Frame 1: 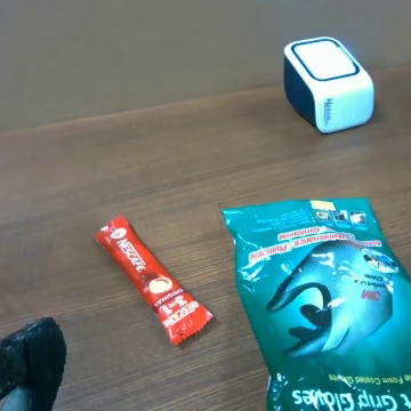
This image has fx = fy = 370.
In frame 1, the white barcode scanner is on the right.
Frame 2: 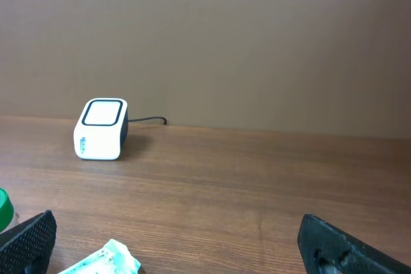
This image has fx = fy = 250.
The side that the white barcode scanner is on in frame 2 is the left.
